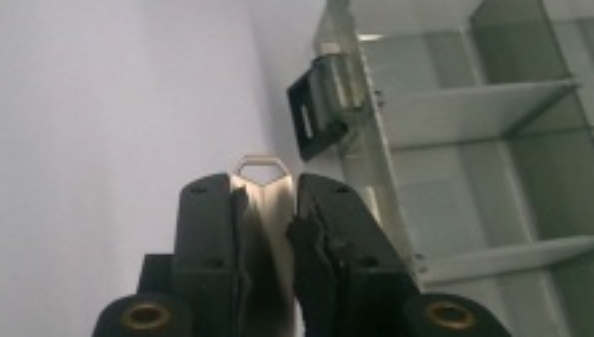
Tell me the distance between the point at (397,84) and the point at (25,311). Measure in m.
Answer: About 0.151 m, straight-line.
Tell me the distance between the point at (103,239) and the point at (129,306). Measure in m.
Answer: About 0.121 m, straight-line.
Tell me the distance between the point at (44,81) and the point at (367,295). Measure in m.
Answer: About 0.162 m, straight-line.
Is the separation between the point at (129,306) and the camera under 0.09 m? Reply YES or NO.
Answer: YES
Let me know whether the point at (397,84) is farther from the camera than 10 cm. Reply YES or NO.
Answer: YES
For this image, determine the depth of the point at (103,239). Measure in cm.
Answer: It's roughly 18.2 cm from the lens.
